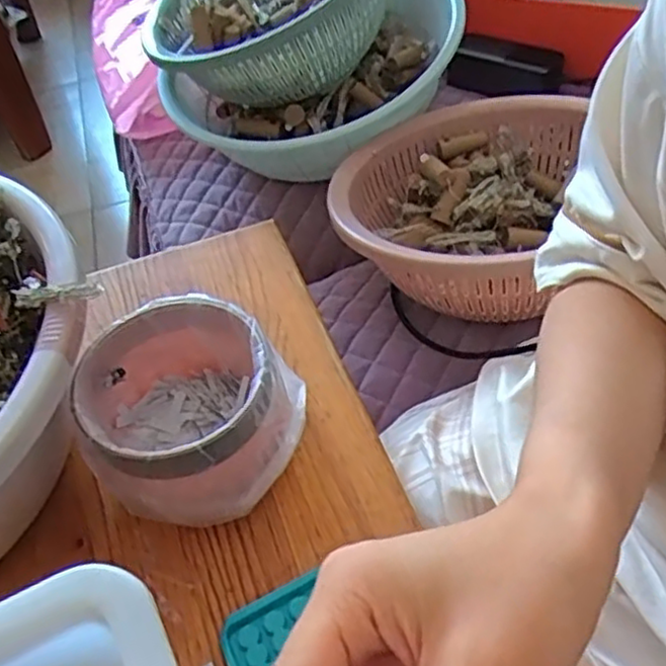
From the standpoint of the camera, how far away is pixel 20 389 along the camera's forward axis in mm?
353

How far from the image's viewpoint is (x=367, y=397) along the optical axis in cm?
60.8

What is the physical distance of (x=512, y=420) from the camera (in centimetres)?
44.4

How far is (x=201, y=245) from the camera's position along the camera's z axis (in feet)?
2.00

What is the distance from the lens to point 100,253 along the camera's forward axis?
4.927ft

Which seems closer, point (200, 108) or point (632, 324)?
point (632, 324)

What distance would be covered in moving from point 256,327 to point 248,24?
0.47 m

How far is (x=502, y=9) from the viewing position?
0.80 metres

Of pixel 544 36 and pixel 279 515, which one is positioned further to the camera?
pixel 544 36

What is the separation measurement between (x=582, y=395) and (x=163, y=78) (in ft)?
2.08

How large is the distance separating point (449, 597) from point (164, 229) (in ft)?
2.28

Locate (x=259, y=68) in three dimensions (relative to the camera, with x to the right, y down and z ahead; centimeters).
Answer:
(-7.3, -26.2, 69.8)

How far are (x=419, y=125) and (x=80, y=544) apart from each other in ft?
1.64

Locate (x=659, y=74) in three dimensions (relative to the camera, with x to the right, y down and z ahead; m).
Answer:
(0.132, -0.104, 0.284)

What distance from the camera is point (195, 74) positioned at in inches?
28.20

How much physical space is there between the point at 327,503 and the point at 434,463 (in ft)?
0.26

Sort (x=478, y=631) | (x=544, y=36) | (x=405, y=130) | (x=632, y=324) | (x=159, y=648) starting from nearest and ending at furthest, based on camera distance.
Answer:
(x=478, y=631) < (x=159, y=648) < (x=632, y=324) < (x=405, y=130) < (x=544, y=36)

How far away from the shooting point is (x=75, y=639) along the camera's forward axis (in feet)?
0.99

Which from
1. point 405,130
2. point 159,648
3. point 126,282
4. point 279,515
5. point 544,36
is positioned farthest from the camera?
point 544,36

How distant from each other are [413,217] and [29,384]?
0.41 metres

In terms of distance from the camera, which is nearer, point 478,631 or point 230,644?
point 478,631

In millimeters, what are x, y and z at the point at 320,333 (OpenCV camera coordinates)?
(-10, 0, 539)

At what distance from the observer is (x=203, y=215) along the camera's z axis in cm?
79.5
